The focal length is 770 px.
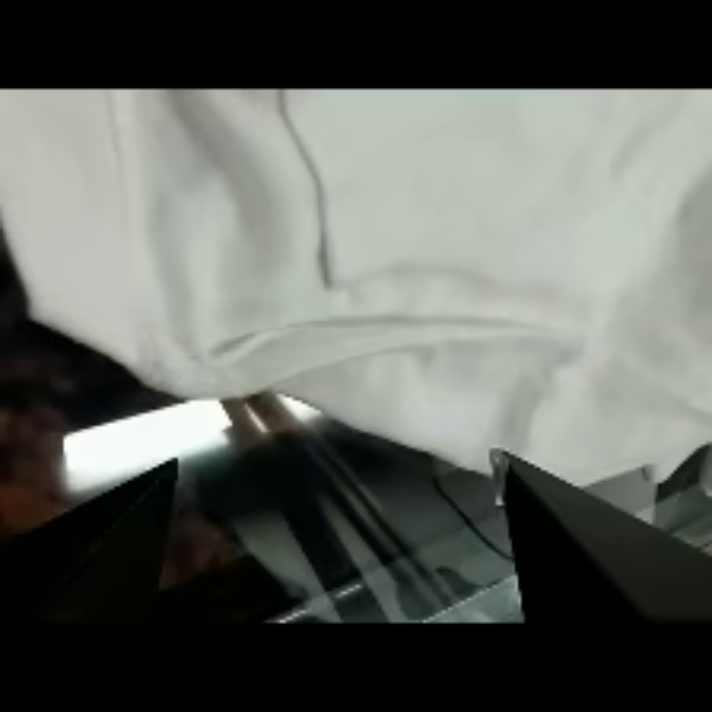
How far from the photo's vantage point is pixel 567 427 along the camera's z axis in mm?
323

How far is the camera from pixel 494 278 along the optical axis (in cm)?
27.8

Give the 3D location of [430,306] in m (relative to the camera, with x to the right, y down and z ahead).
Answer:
(0.034, -0.021, 0.263)

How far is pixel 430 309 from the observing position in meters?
0.263

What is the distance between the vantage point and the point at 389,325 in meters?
0.257

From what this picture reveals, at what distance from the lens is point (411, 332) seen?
262mm

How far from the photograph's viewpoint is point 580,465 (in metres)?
0.329

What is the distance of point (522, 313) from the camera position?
28.5cm

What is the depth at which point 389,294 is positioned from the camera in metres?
0.254

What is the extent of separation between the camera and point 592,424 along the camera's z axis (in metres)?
0.329
